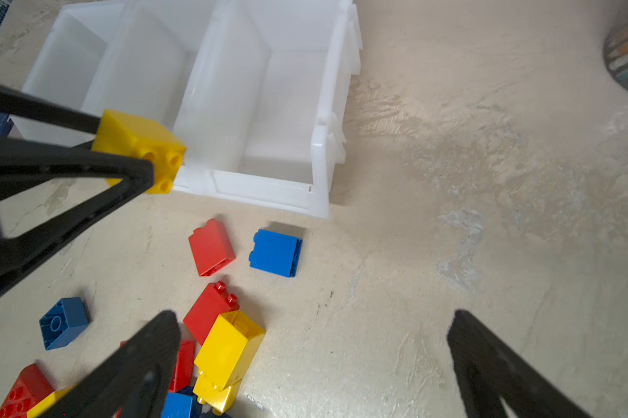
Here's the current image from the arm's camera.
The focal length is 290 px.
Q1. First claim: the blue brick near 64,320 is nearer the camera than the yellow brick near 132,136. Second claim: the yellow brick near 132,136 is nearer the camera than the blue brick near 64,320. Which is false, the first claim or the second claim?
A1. The first claim

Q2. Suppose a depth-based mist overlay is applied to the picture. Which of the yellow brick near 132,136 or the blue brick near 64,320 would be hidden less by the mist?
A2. The yellow brick

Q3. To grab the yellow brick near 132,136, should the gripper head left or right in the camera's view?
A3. Left

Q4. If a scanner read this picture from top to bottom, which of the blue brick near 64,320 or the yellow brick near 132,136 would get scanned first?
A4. The yellow brick

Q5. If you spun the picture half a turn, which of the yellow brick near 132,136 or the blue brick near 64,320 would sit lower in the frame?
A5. The yellow brick

